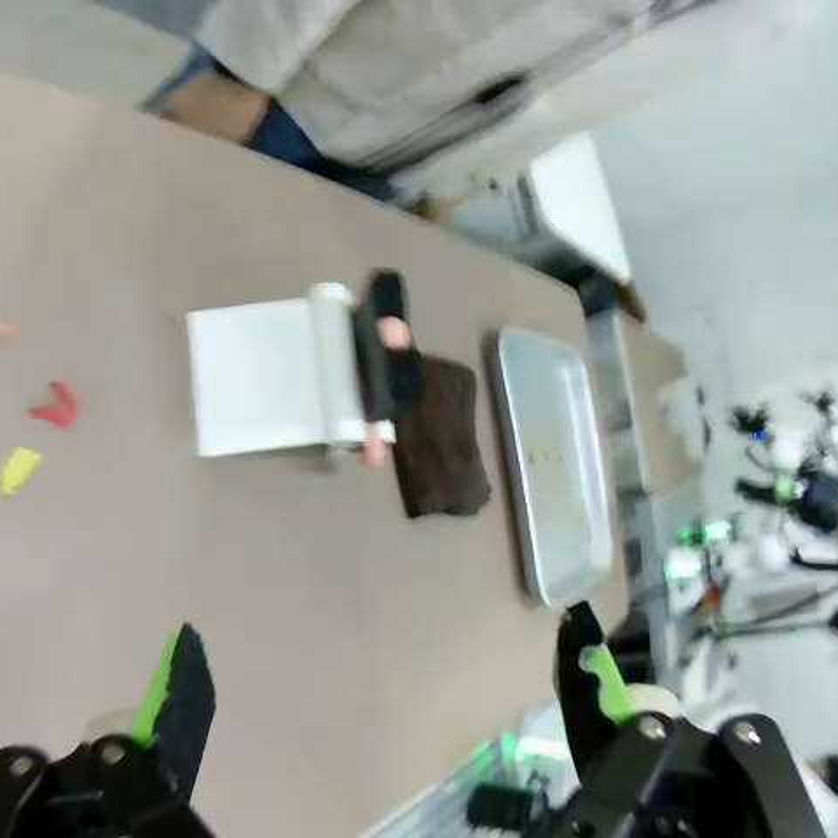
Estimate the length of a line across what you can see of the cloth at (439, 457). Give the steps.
Actual span ≈ 15.8 cm
Edges: (426, 356), (447, 514)
Span in the image = √((447 - 426)² + (514 - 356)²) = 159 px
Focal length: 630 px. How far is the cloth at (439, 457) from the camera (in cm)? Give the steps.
Depth = focal length · actual span / span in the image = 630 · 15.8 / 159 = 62.6 cm
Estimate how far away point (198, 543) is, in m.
0.408
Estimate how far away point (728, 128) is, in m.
2.205
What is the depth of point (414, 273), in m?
0.671
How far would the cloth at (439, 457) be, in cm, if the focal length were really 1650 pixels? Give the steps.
Depth = focal length · actual span / span in the image = 1650 · 15.8 / 159 = 164.0 cm
